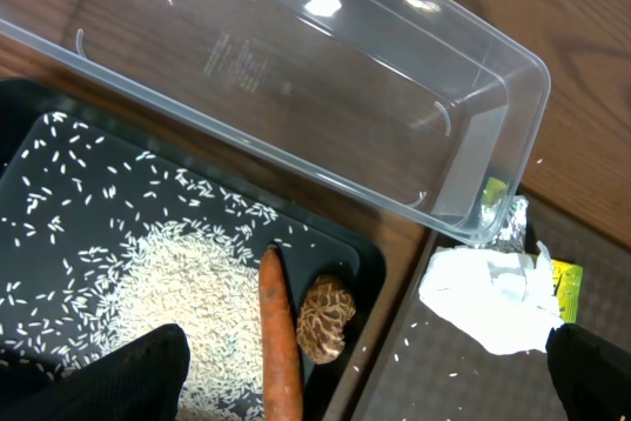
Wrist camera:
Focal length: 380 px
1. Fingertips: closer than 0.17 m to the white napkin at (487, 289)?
No.
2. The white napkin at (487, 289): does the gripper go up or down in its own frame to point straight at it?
Down.
